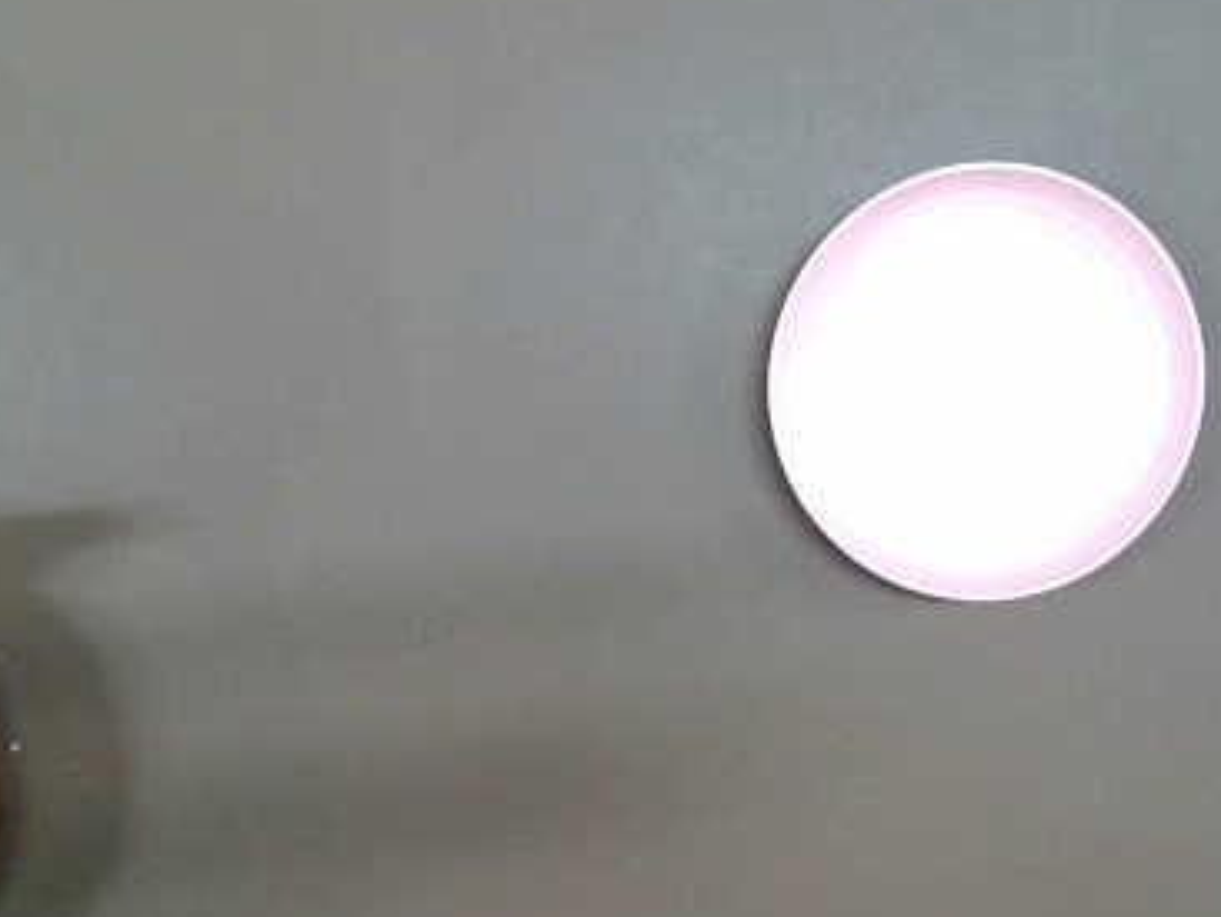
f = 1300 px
Question: Suppose you stand behind the camera facing the same way. Which shoulder, right or left, is the pink plate near (982, 381) farther from?
Answer: Left

Question: Would tapping the pink plate near (982, 381) from the left move it closer to the middle of the image?
Answer: No

